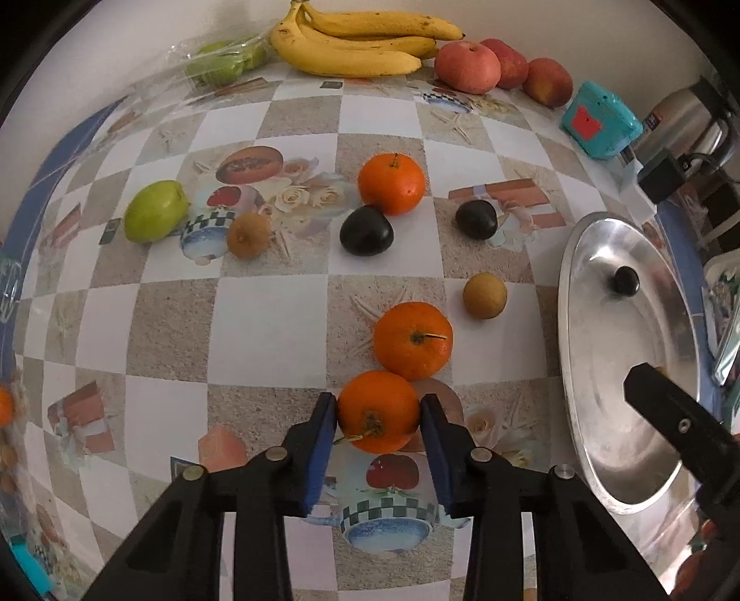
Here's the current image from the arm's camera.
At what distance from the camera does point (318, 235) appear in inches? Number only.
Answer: 6.4
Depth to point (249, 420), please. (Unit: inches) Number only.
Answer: 5.2
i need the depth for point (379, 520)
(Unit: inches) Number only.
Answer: 4.8
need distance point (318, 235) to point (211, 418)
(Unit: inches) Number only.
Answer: 4.8
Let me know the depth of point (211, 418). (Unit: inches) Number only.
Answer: 5.1
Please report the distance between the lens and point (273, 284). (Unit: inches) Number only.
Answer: 6.0
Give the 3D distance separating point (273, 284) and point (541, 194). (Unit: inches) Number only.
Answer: 8.6
